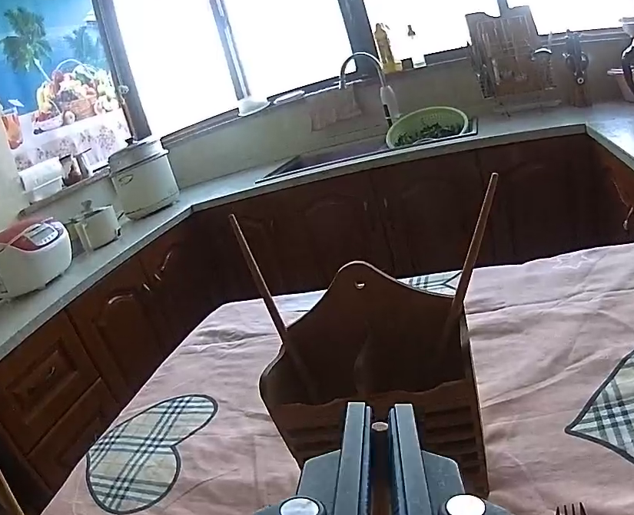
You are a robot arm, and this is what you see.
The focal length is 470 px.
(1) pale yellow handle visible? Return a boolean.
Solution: False
